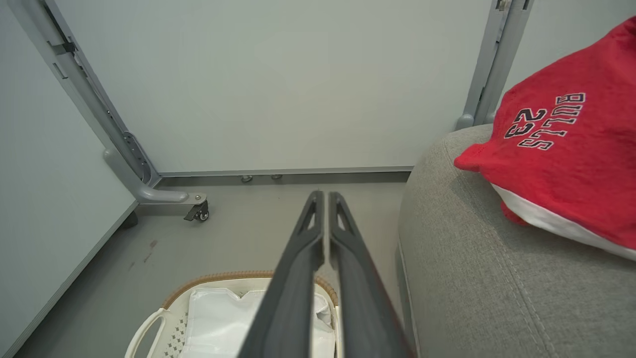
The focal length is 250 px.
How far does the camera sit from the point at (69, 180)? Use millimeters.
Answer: 529
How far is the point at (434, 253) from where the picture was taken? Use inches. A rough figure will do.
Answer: 12
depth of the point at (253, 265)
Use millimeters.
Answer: 601
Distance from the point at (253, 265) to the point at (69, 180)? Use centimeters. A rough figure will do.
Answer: 46
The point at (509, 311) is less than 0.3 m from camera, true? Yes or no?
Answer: Yes
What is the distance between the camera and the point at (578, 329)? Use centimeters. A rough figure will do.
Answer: 15
